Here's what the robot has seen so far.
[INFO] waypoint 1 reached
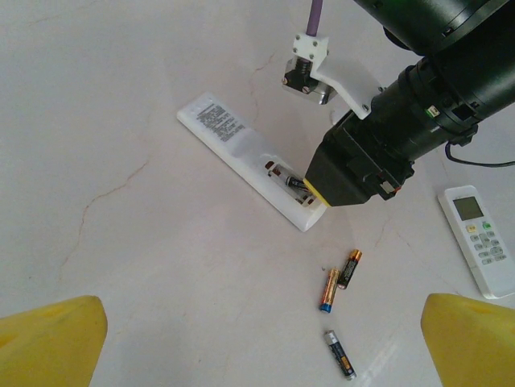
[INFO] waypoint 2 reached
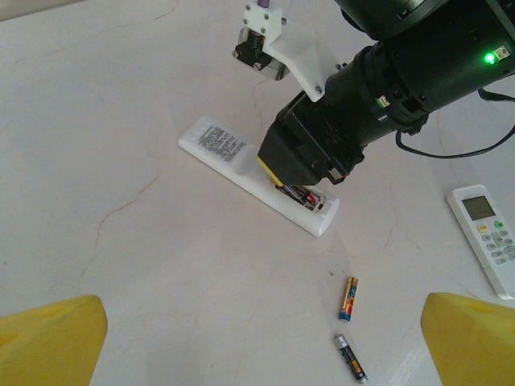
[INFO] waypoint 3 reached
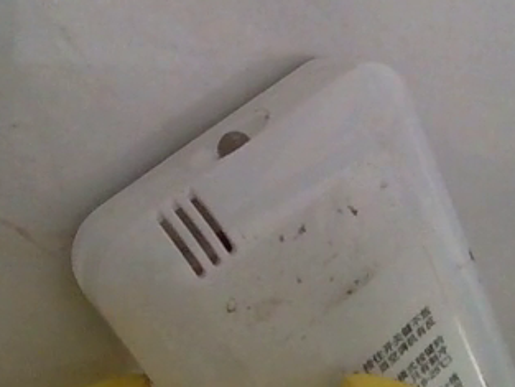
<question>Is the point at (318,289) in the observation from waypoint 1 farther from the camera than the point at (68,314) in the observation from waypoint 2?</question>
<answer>Yes.</answer>
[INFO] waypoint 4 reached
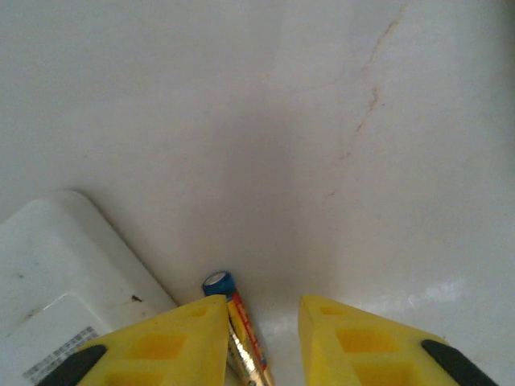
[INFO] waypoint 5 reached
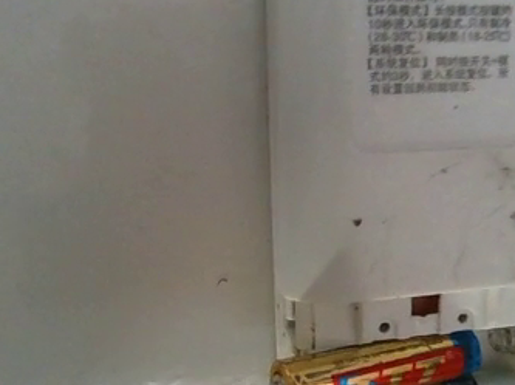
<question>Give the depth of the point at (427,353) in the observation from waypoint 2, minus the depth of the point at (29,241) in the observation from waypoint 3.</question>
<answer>217 millimetres.</answer>
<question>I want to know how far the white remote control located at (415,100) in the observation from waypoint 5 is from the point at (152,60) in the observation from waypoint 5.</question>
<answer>46 millimetres.</answer>
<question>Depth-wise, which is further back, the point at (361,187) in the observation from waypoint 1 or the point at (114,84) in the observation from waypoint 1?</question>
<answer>The point at (114,84) in the observation from waypoint 1.</answer>
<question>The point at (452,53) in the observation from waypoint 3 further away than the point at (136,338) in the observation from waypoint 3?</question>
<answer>Yes.</answer>
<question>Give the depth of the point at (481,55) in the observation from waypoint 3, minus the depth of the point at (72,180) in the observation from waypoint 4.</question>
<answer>21 millimetres.</answer>
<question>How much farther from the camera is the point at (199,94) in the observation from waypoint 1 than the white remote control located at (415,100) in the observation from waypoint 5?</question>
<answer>259 millimetres.</answer>
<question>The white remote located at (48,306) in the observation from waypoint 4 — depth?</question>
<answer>88 millimetres.</answer>
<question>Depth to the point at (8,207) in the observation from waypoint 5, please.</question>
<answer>110 millimetres.</answer>
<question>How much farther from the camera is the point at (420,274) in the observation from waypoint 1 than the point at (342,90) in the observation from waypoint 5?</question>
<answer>242 millimetres.</answer>
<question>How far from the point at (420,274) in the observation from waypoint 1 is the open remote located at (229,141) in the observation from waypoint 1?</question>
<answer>249 millimetres.</answer>
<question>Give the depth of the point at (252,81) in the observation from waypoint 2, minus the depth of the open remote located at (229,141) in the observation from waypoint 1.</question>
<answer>88 millimetres.</answer>
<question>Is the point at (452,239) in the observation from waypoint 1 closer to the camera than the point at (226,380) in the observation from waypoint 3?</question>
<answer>No.</answer>
